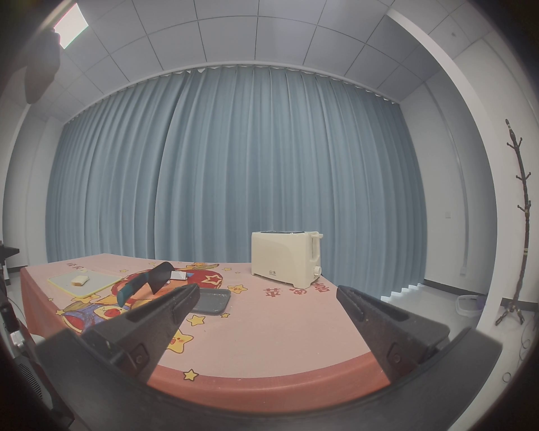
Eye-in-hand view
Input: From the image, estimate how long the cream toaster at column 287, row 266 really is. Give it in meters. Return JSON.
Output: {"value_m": 0.237}
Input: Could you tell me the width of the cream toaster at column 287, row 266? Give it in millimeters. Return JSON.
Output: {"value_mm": 157}
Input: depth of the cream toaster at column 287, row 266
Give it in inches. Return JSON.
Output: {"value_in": 16.4}
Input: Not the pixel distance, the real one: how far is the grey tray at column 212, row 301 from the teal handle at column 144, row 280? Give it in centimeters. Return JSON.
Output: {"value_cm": 17.9}
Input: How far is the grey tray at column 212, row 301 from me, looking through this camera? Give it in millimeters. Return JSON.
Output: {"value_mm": 303}
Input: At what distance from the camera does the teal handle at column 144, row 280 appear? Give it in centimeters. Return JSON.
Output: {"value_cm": 26.9}
